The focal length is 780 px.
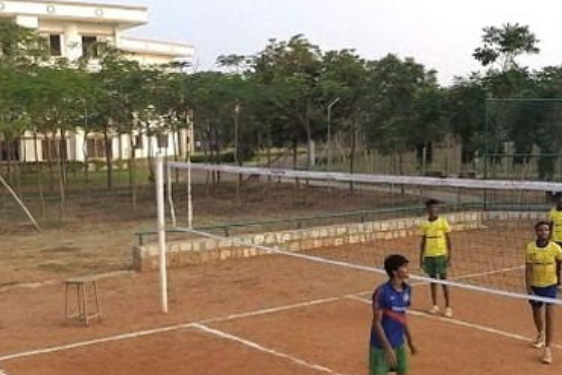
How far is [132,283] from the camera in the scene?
619 inches

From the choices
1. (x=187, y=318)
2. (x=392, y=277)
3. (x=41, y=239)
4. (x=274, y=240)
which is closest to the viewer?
(x=392, y=277)

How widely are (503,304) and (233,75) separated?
64.8 ft

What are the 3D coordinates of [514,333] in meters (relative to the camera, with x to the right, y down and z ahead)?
(3.56, 2.22, 11.55)

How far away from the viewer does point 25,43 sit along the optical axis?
38.4 m

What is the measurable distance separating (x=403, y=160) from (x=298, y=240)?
1770 centimetres

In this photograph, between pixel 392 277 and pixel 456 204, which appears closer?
pixel 392 277

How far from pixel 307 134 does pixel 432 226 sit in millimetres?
22545

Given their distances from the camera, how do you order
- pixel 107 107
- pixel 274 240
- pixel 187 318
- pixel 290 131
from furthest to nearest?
pixel 290 131 → pixel 107 107 → pixel 274 240 → pixel 187 318

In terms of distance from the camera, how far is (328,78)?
3293cm

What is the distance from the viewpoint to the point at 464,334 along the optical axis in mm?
11534

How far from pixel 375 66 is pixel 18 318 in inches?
929

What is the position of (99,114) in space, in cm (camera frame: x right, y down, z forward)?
(-688, -274, 3085)

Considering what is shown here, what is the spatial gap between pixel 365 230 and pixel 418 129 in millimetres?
12277

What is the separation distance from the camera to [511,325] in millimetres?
12035

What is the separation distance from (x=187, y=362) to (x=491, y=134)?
57.4 feet

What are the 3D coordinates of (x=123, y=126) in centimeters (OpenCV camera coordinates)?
(-619, -237, 3193)

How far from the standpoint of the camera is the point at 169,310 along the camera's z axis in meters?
13.4

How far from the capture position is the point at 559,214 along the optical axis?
13314 millimetres

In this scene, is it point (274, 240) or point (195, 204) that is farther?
point (195, 204)

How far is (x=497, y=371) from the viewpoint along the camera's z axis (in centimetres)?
966

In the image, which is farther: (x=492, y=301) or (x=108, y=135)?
(x=108, y=135)

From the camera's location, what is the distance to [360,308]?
1334 cm
